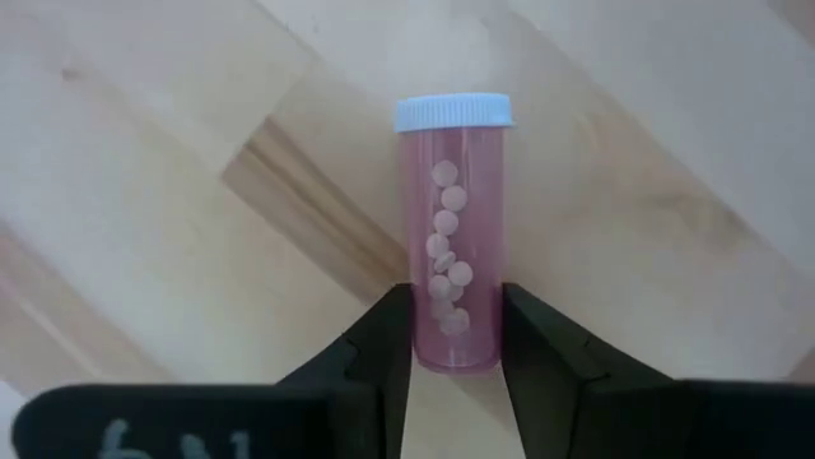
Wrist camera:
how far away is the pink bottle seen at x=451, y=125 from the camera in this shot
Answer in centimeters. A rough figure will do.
approx. 9 cm

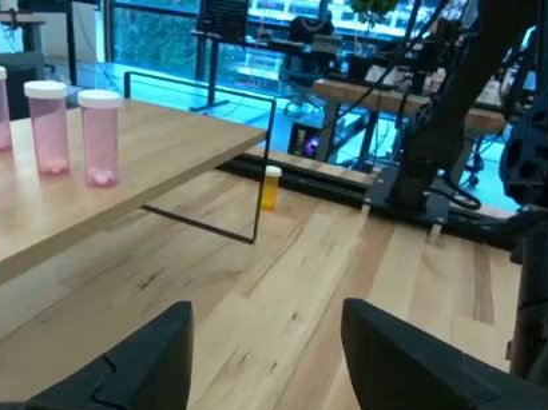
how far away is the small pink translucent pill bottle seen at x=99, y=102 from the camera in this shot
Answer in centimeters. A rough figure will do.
approx. 28 cm

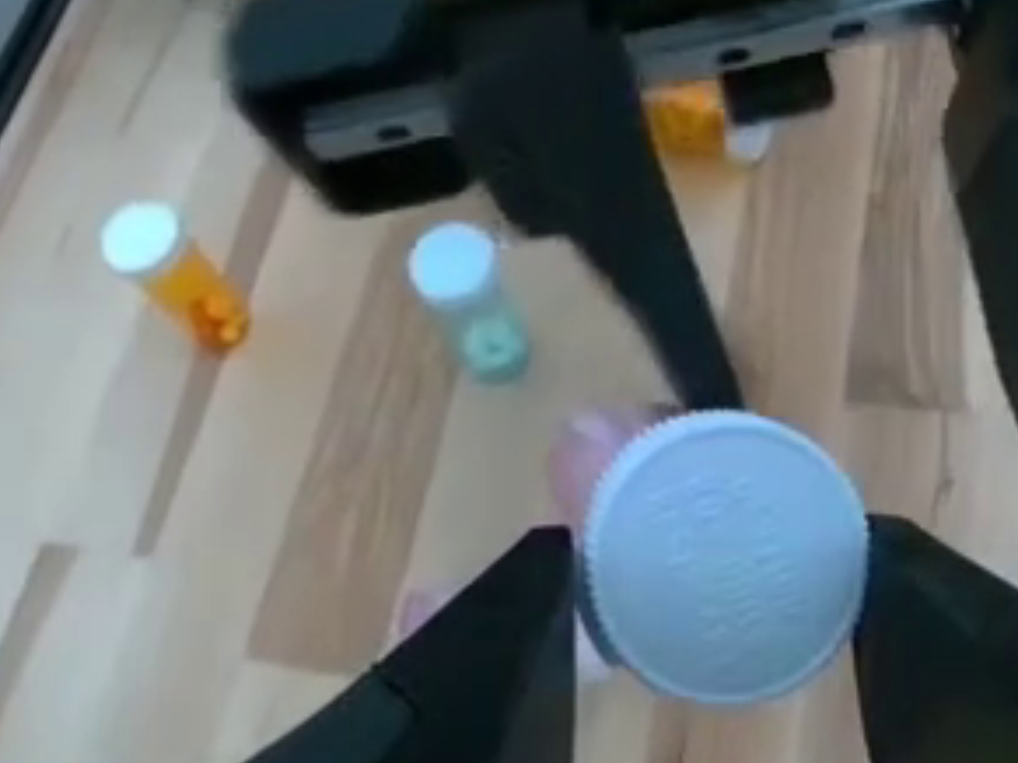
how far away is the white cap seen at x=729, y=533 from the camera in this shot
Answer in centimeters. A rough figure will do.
approx. 10 cm

